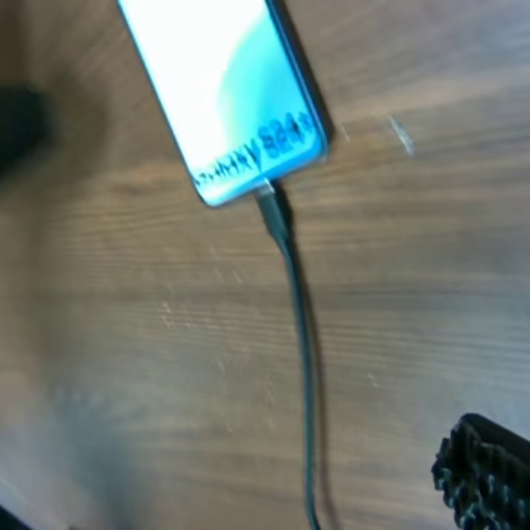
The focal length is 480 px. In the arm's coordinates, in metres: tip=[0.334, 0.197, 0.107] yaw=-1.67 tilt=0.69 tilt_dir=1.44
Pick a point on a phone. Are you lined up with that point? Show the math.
Phone: pixel (231, 83)
Where the gripper would land if lowered vertically: (421, 263)
Error right in the image: about -0.084 m
Error up in the image: about 0.060 m
Image right, in the arm's axes = (cos(yaw), sin(yaw)) = (cos(-1.67), sin(-1.67)) = (-0.099, -0.995)
Image up, in the arm's axes = (-sin(yaw), cos(yaw)) = (0.995, -0.099)
Move = error right * image right + error up * image up = -0.084 * (-0.099, -0.995) + 0.060 * (0.995, -0.099) = (0.068, 0.078) m
New position = tip + move = (0.334, 0.197) + (0.068, 0.078) = (0.402, 0.275) m
Length of the move = sqrt(0.068^2 + 0.078^2) = 0.103 m
Lined up (within 0.02 m)? 0.103 >= 0.02, so no
